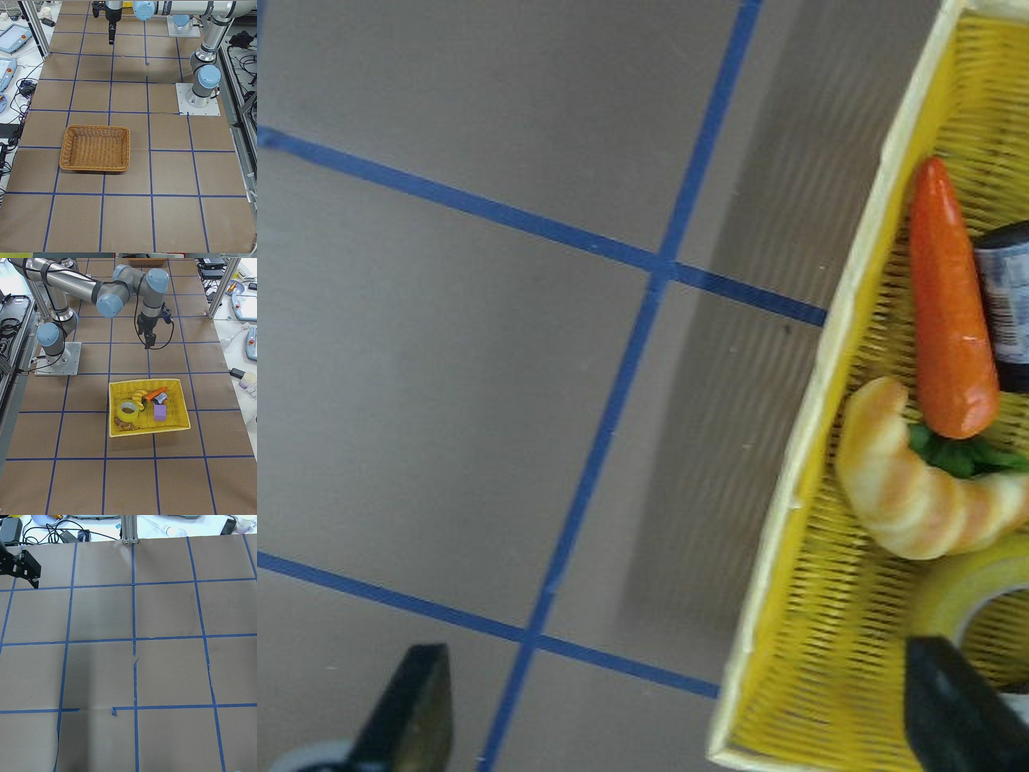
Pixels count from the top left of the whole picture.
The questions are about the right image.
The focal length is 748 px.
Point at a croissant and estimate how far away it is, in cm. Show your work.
Location: (903, 484)
Endpoints: (842, 431), (996, 539)
Size in the image = sqrt((996 - 842)^2 + (539 - 431)^2) = 188 px
Physical size ≈ 9.9 cm
Distance = focal length * physical size / size in the image = 748 * 9.9 / 188 = 39.4 cm
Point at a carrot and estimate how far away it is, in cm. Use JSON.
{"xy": [950, 314], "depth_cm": 37.3}
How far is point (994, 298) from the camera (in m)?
0.371
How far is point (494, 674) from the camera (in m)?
0.468
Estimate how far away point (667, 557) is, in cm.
44.6
